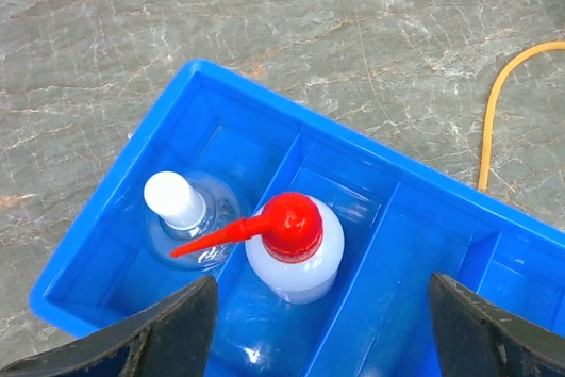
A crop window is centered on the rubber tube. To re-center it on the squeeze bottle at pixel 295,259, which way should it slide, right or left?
Left

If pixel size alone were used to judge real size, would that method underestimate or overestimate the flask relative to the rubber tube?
Overestimate

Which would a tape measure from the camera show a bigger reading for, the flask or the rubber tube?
The rubber tube

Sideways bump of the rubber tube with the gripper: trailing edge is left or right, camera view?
Left

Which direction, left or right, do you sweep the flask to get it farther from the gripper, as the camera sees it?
Left

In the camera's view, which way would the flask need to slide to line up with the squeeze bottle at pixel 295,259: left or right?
Right

